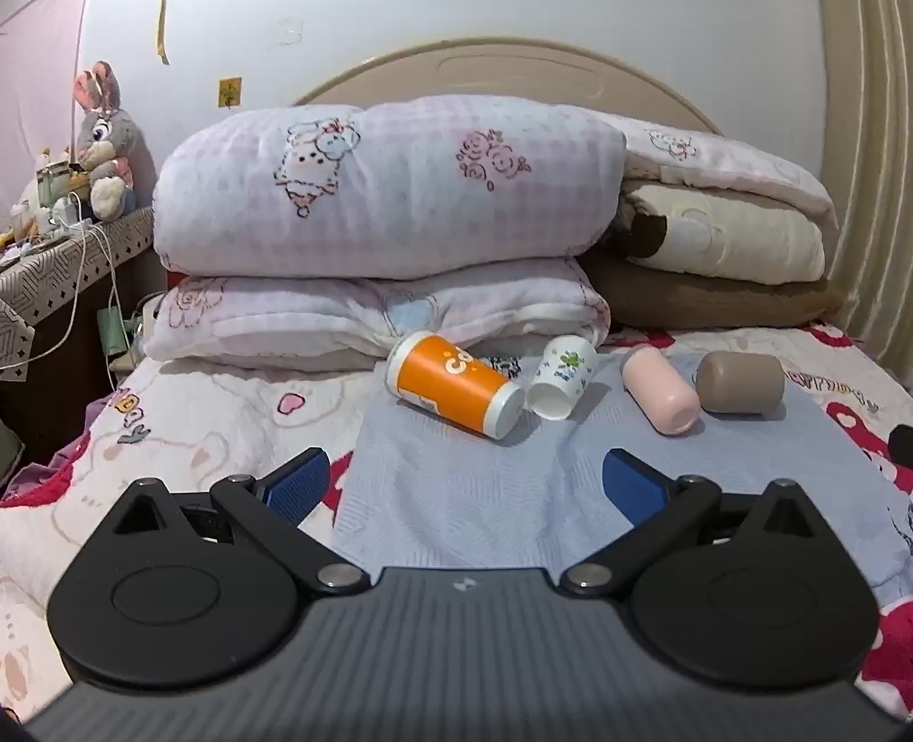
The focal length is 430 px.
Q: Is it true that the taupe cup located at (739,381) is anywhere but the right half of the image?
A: no
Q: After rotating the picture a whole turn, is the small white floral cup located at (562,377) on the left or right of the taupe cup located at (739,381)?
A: left
